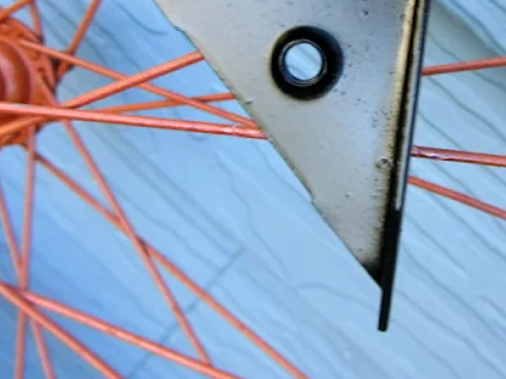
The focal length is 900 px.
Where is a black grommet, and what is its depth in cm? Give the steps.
Location: (326, 62)
Endpoints: (292, 96), (320, 30)
Apparent size = √((320 - 292)² + (96 - 30)²) = 72 px
Physical size ≈ 1.8 cm
Distance from the camera = focal length · physical size / apparent size = 900 · 1.8 / 72 = 22.5 cm
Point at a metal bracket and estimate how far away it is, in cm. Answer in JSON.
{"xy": [341, 59], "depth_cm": 22.6}
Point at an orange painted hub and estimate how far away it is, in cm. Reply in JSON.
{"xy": [0, 68], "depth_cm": 33.4}
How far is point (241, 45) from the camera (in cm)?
22.9
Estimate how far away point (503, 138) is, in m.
0.413
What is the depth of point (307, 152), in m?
0.227
